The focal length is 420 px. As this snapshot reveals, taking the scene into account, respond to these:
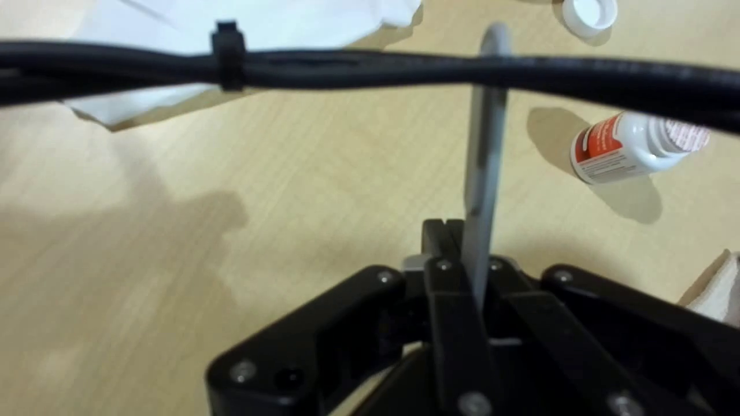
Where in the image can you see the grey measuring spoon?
[484,162]

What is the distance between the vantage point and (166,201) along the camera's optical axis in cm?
28.7

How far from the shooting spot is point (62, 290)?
26.6 cm

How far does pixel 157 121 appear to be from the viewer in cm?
29.0

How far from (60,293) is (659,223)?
464mm

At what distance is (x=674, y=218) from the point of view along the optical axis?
0.381 meters

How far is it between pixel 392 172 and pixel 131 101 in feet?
0.600

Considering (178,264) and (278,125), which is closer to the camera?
(178,264)

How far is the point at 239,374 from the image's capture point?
0.084 metres

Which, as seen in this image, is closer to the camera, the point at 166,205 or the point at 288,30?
the point at 166,205

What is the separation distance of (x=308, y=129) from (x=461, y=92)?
5.09 inches

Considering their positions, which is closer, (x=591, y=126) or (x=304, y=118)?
(x=304, y=118)

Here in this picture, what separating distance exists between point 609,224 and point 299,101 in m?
0.278

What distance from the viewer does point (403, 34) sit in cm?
34.1

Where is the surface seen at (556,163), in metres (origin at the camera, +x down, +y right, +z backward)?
(-0.039, 0.156, -0.360)

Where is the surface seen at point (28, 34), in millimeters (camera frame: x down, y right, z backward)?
(-113, -223, -275)

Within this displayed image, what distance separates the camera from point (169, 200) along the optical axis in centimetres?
28.8

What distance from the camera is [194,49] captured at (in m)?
0.290
